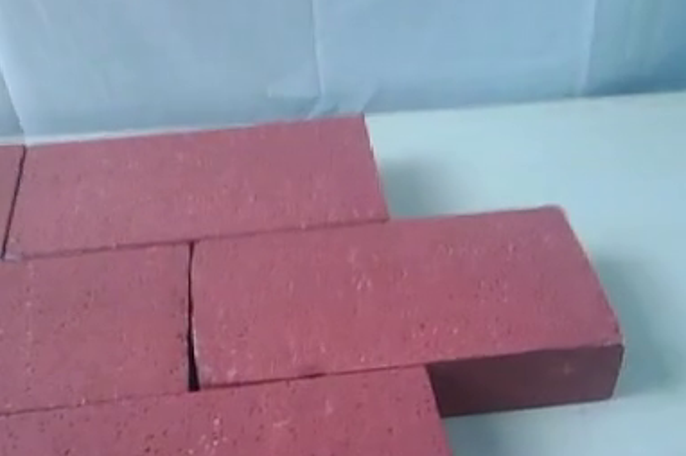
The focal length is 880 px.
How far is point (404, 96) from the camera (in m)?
0.720
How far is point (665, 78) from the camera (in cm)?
73.2
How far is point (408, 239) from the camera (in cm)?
54.1
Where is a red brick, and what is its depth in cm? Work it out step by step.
Position in the image: (108, 192)
Endpoints: (18, 201), (375, 169)
Span in pixels = sqrt((375 - 18)^2 + (201 - 169)^2) = 358 px
Physical span: about 23.3 cm
Depth = focal length * physical span / span in pixels = 880 * 23.3 / 358 = 57.3 cm
